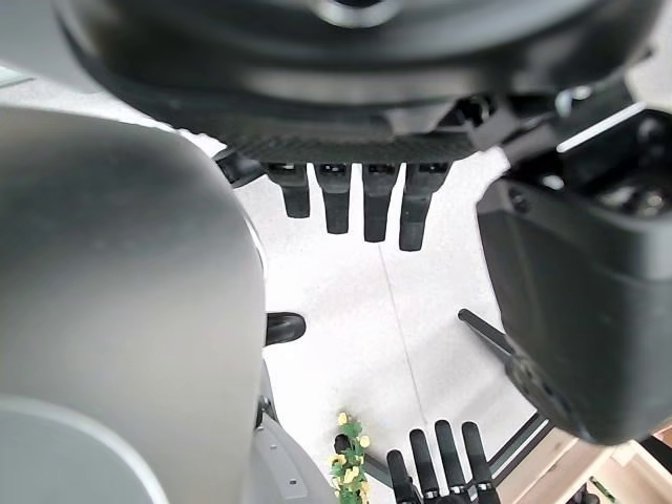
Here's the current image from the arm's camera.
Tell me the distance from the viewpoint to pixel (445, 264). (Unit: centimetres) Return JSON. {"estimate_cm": 88}
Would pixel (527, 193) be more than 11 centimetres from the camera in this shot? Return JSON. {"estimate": false}
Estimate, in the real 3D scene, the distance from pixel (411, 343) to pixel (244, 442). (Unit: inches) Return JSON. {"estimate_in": 35}
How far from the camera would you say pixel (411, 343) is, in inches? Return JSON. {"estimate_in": 37}
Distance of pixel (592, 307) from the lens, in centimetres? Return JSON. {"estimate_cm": 6}
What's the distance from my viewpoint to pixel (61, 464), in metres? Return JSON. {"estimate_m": 0.06}
